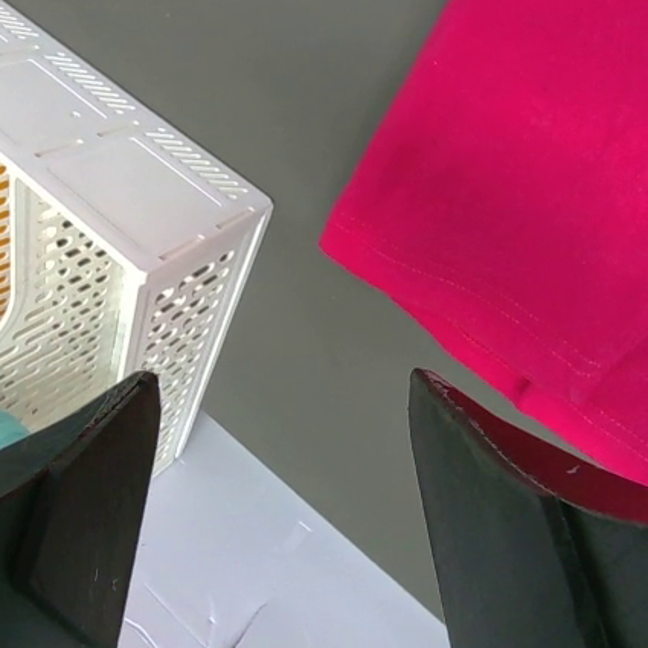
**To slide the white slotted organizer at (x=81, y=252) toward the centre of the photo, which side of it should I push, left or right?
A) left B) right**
A)

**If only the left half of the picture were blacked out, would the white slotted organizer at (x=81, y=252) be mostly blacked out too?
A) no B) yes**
B)

